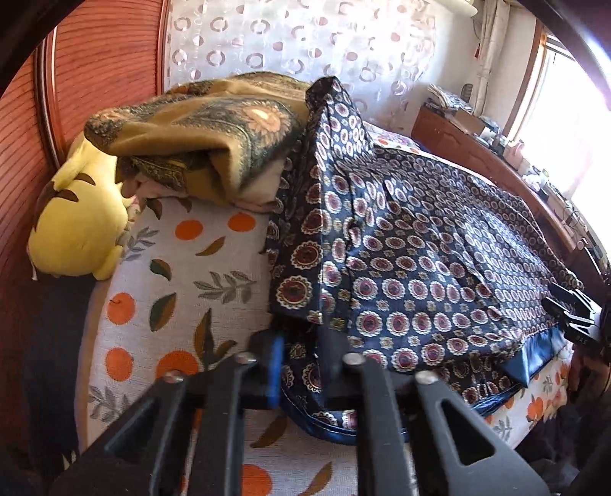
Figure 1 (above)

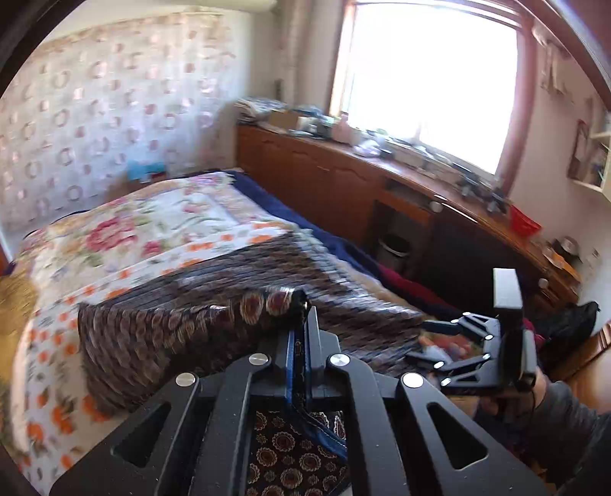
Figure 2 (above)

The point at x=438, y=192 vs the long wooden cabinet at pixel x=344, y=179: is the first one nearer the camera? yes
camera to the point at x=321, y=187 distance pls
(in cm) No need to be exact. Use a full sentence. Measured from the camera, the point at x=321, y=187 is 144 cm away.
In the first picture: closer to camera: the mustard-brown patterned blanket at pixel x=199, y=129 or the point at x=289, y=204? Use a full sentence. Of the mustard-brown patterned blanket at pixel x=199, y=129 and the point at x=289, y=204, the lower depth value goes to the mustard-brown patterned blanket at pixel x=199, y=129.
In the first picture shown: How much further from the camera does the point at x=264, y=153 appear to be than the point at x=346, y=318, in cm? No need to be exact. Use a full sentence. Subtracting the depth of the point at x=346, y=318 from that of the point at x=264, y=153 gives 3 cm.
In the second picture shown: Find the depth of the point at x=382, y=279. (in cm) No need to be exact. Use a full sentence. The camera sees the point at x=382, y=279 at a depth of 77 cm.
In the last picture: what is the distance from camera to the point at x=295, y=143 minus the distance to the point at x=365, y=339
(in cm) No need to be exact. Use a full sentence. The distance from the camera to the point at x=295, y=143 exceeds that to the point at x=365, y=339 by 118 cm.
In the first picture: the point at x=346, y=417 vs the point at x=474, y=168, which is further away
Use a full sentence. Of the point at x=346, y=417 and the point at x=474, y=168, the one with the larger depth is the point at x=474, y=168.
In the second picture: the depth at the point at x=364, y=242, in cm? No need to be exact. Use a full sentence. Along the camera's viewing axis, the point at x=364, y=242 is 138 cm out.
